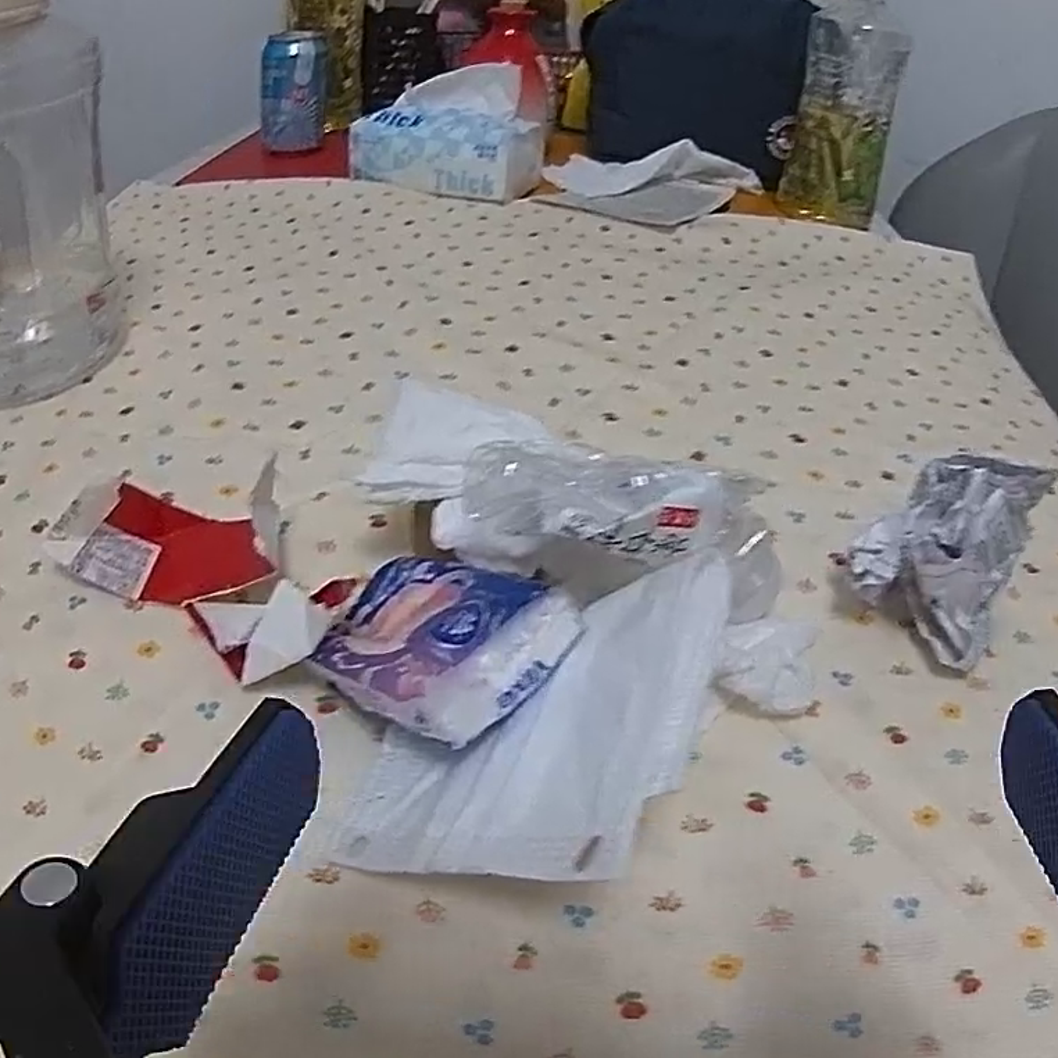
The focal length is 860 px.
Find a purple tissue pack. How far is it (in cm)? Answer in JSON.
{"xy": [457, 639], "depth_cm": 21.4}
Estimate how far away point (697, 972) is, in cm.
18.4
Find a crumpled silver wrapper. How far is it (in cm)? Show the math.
Position in the image: (943, 549)
Edge pixels: (906, 623), (975, 456)
Size in pixels = √((975 - 906)² + (623 - 456)²) = 181 px
Actual size ≈ 6.4 cm
Distance = focal length · actual size / size in pixels = 860 · 6.4 / 181 = 30.4 cm
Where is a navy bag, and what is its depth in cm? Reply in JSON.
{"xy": [700, 63], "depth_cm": 70.3}
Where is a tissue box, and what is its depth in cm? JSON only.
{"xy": [450, 139], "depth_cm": 59.9}
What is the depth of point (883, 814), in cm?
23.2
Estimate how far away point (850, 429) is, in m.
0.417
